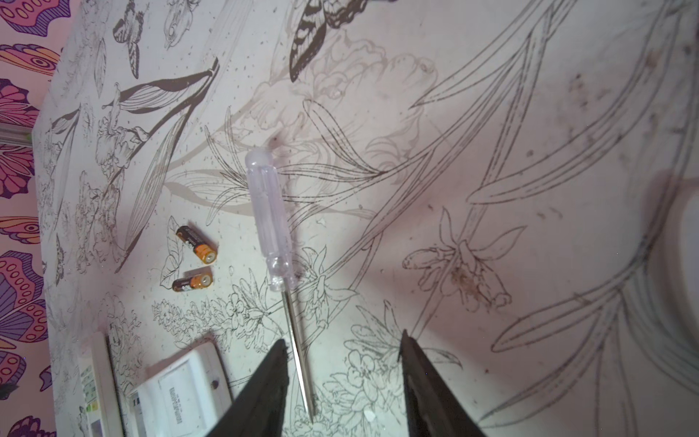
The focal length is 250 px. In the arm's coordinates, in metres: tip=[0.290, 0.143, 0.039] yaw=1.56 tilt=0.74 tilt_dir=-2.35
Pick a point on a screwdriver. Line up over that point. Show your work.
Screwdriver: pixel (263, 179)
Going straight down, the gripper lands at: (374, 325)
Offset right in the image ≈ -0.069 m
Offset up in the image ≈ 0.071 m
Image right, in the arm's axes = (cos(yaw), sin(yaw)) = (cos(1.56), sin(1.56)) = (0.011, 1.000)
Image up, in the arm's axes = (-sin(yaw), cos(yaw)) = (-1.000, 0.011)
Move = offset right * image right + offset up * image up = -0.069 * (0.011, 1.000) + 0.071 * (-1.000, 0.011) = (-0.072, -0.068) m
Target = tip + move = (0.290, 0.143) + (-0.072, -0.068) = (0.218, 0.075) m
Distance to move = sqrt((-0.072)^2 + (-0.068)^2) = 0.099 m
Already lined up (within 0.02 m)? 0.099 >= 0.02, so no
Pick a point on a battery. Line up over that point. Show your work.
Battery: pixel (185, 232)
Going straight down, the gripper lands at: (374, 325)
Offset right in the image ≈ -0.156 m
Offset up in the image ≈ 0.038 m
Image right, in the arm's axes = (cos(yaw), sin(yaw)) = (cos(1.56), sin(1.56)) = (0.011, 1.000)
Image up, in the arm's axes = (-sin(yaw), cos(yaw)) = (-1.000, 0.011)
Move = offset right * image right + offset up * image up = -0.156 * (0.011, 1.000) + 0.038 * (-1.000, 0.011) = (-0.040, -0.156) m
Target = tip + move = (0.290, 0.143) + (-0.040, -0.156) = (0.250, -0.013) m
Distance to move = sqrt((-0.040)^2 + (-0.156)^2) = 0.161 m
Already lined up (within 0.02 m)? 0.161 >= 0.02, so no
